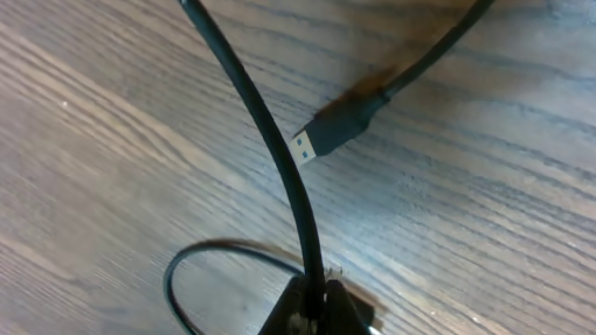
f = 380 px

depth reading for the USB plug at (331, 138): 0.158 m
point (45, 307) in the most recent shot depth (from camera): 0.317 m
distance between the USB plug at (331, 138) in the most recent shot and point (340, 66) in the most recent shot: 0.030 m
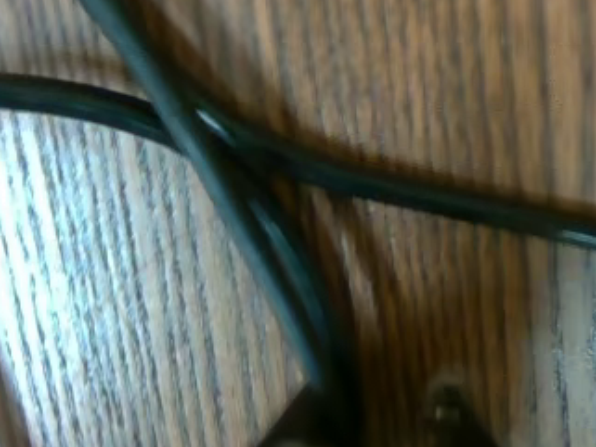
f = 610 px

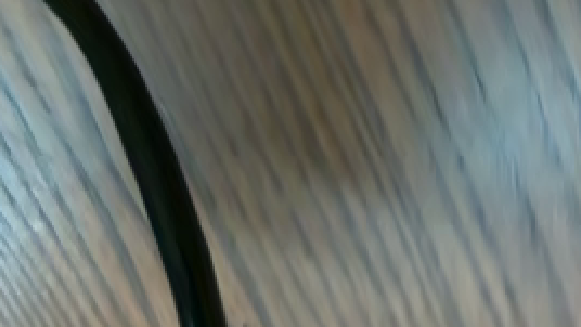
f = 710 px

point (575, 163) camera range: 0.141 m
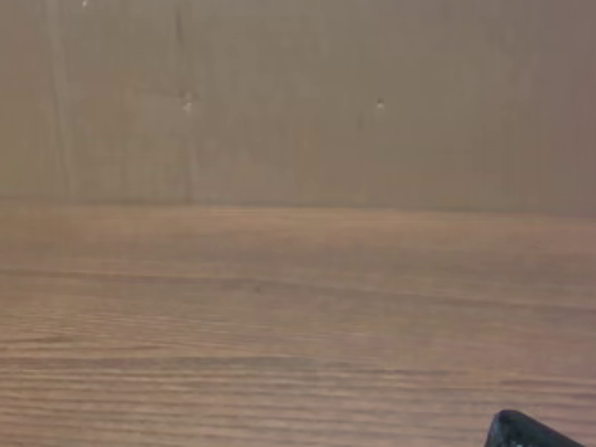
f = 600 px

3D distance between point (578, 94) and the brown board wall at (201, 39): 0.353 m
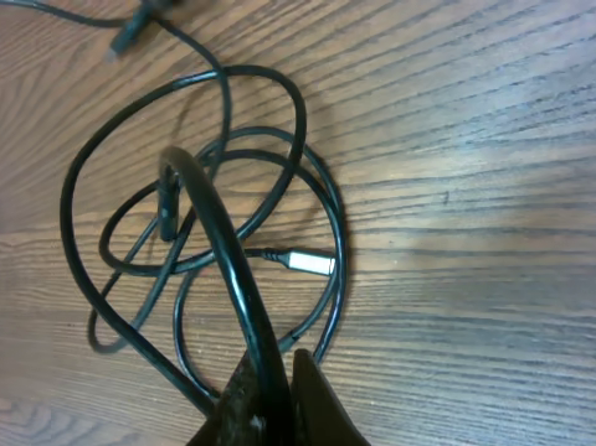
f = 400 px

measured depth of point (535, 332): 0.162 m
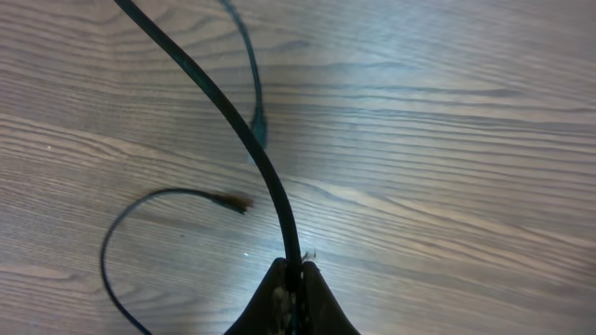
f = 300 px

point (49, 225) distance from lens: 0.310 m
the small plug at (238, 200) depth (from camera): 0.296 m
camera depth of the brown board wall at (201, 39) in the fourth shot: 0.587 m
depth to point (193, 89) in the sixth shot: 0.266 m
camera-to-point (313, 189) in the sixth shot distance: 0.290 m
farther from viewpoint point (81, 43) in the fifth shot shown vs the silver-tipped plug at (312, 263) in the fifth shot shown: Point (81, 43) in the fifth shot shown
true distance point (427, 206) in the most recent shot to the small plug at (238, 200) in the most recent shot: 0.184 m
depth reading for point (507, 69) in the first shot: 0.126 m
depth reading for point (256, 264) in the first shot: 0.212 m
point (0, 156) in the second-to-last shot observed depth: 0.346 m
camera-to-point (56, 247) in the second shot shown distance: 0.098 m
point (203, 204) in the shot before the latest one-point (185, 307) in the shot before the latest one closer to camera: Point (203, 204) in the shot before the latest one
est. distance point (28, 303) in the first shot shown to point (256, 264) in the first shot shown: 0.236 m
